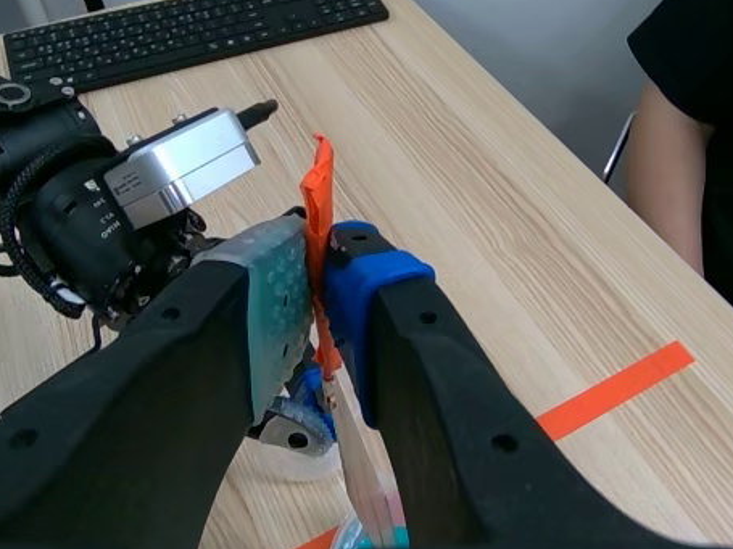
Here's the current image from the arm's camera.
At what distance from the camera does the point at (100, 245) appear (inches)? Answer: 10.6
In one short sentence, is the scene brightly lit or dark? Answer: The scene is brightly and fairly evenly lit.
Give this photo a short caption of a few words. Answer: Robot gripper pinching an orange item over a desk
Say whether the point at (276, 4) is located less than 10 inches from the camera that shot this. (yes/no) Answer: no
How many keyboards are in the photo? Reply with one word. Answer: One
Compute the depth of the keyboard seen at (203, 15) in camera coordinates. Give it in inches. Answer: 28.4
